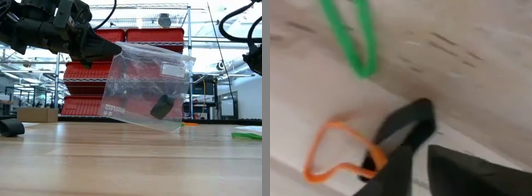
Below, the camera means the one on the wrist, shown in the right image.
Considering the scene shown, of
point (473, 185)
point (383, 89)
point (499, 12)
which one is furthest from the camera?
point (383, 89)

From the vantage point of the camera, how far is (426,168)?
153mm

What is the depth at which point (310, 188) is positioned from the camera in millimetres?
174

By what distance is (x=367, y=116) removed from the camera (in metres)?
0.143

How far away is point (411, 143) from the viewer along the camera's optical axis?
5.42 inches

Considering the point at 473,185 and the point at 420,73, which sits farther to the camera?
the point at 420,73

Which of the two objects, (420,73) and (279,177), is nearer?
(420,73)

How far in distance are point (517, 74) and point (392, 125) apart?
69 millimetres

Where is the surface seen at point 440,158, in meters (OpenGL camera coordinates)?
(0.014, -0.022, -0.087)

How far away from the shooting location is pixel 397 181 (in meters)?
0.071

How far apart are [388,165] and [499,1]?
0.086 metres

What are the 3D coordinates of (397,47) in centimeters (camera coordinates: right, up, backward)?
(-0.2, 2.5, -12.5)

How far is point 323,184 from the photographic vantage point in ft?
0.558

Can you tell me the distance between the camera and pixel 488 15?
0.373 ft

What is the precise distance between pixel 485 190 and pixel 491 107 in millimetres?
76

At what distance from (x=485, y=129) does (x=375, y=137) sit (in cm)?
6.3

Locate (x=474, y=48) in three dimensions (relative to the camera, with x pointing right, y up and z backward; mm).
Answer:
(35, 24, -120)

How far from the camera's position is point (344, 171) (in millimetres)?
163

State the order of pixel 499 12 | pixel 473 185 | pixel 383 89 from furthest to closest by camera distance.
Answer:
pixel 383 89, pixel 499 12, pixel 473 185

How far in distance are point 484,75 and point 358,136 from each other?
79 mm

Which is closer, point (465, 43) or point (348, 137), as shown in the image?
point (465, 43)

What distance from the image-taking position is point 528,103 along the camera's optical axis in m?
0.128
